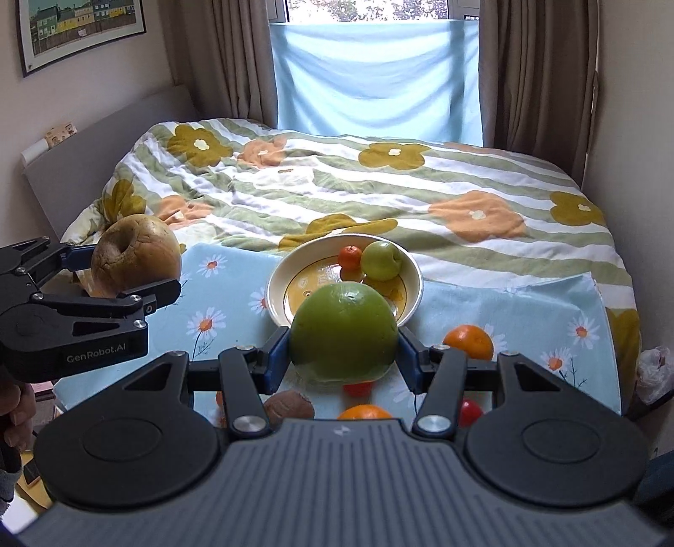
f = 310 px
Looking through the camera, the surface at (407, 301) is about 15.3 in away.
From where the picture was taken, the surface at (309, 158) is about 47.0 in away.
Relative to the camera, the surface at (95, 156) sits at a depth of 40.2 in.
